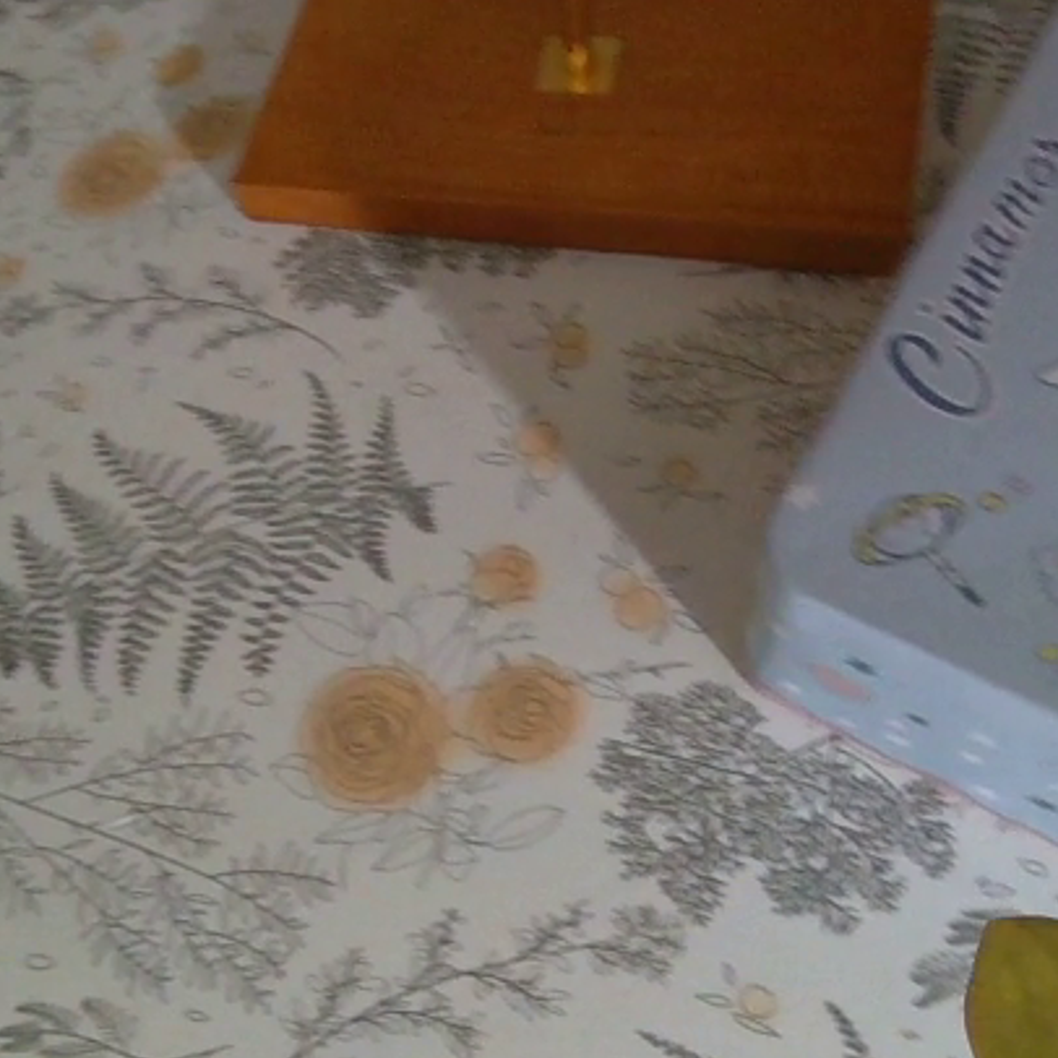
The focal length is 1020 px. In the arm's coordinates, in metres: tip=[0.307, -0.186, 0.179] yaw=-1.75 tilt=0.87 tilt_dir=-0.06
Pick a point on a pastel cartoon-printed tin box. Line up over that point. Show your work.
Pastel cartoon-printed tin box: at (1015, 595)
Going straight down, the gripper lands at: (555, 1021)
Offset right in the picture ≈ 0.093 m
Offset up in the picture ≈ 0.070 m
Picture right, in the arm's axes = (cos(yaw), sin(yaw)) = (cos(-1.75), sin(-1.75)) = (-0.178, -0.984)
Picture up, in the arm's axes = (-sin(yaw), cos(yaw)) = (0.984, -0.178)
Move = offset right × picture right + offset up × picture up = 0.093 × (-0.178, -0.984) + 0.070 × (0.984, -0.178) = (0.052, -0.104) m
New position = tip + move = (0.307, -0.186) + (0.052, -0.104) = (0.359, -0.290) m
Distance to move = √(0.052² + (-0.104)²) = 0.116 m
Lined up before moving (within 0.02 m)? 0.116 ≥ 0.02, so no
